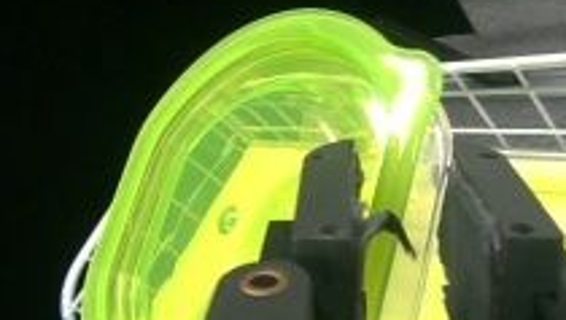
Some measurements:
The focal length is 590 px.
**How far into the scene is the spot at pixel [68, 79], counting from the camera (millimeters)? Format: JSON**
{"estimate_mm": 1143}

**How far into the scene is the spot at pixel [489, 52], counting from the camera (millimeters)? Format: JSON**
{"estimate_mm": 1570}

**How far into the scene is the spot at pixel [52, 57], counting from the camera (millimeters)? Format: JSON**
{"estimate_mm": 1121}

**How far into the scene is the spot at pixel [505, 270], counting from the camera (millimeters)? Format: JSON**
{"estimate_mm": 74}

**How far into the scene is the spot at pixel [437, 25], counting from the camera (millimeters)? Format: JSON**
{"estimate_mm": 1593}

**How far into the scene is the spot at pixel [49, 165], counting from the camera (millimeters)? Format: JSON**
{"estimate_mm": 1140}

